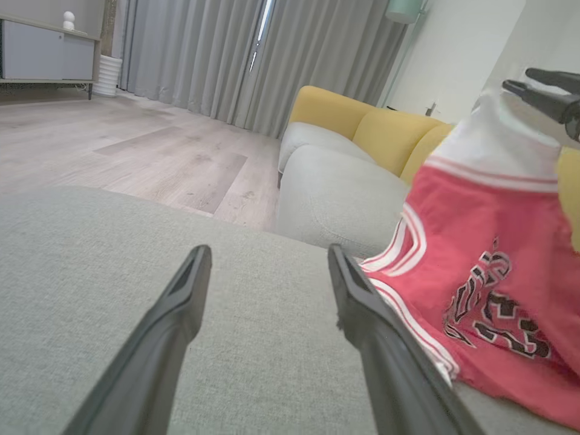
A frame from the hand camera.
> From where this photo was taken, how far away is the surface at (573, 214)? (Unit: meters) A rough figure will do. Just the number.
0.72
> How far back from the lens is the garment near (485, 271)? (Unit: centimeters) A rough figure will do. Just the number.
34
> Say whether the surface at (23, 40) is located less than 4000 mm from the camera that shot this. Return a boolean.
True
